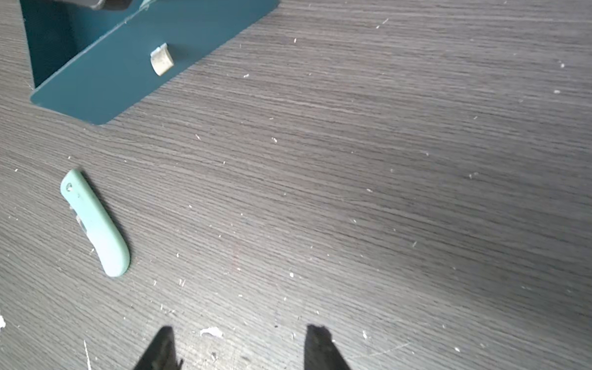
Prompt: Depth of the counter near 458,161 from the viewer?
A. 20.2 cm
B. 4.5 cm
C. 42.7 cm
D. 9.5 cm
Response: A. 20.2 cm

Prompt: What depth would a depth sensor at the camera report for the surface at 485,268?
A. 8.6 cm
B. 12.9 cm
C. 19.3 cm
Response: C. 19.3 cm

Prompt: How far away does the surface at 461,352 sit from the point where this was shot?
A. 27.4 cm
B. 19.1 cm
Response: B. 19.1 cm

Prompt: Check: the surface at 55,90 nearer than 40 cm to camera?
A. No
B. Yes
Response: B. Yes

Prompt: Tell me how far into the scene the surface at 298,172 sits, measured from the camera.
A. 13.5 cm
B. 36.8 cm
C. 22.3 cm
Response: C. 22.3 cm

